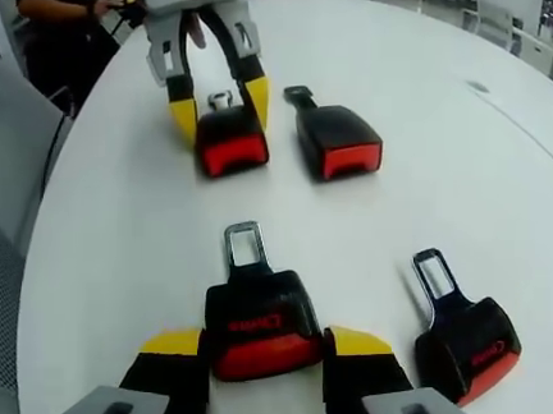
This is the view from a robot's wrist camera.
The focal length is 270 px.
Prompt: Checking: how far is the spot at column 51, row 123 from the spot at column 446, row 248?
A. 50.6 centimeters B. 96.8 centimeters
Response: A

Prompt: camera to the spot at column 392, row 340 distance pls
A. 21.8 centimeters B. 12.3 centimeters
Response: B

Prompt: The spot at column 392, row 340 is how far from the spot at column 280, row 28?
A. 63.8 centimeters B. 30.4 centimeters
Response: A

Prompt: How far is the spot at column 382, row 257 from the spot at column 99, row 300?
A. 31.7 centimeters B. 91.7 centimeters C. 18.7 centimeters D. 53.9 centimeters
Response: C

